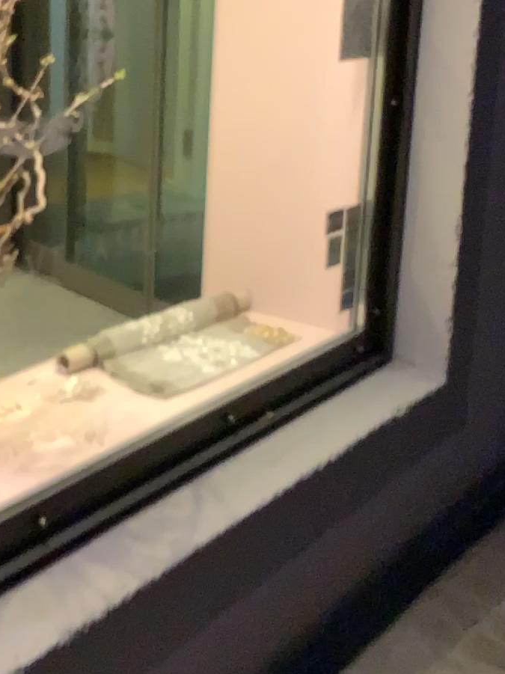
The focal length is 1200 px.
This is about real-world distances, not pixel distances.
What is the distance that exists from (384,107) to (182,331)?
26.9 inches

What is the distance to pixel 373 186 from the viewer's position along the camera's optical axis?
9.06 ft

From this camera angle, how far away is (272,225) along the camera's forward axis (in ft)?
9.39

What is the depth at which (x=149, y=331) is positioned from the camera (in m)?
2.65

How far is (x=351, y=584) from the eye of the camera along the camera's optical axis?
2555 millimetres

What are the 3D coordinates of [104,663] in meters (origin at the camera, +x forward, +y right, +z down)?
(1.84, -0.22, 0.48)

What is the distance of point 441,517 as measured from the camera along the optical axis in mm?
2931

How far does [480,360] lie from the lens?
2957mm

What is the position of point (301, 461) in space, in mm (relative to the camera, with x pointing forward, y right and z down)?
(2294, 88, 227)

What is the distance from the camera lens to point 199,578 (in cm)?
203

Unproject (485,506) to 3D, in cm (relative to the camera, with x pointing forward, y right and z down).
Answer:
(307, 57, 41)

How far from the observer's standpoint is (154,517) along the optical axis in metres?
2.02

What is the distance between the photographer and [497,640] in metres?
2.50
